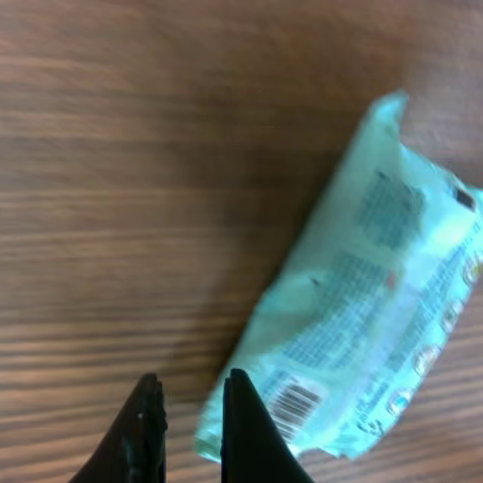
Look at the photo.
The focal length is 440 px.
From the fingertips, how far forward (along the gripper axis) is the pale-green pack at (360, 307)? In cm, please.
I'd say 4.6 centimetres.
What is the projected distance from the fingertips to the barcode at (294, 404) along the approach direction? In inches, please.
Something like 1.5 inches.
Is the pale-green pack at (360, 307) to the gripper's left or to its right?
Right, no doubt.
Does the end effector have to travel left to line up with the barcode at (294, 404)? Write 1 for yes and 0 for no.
0
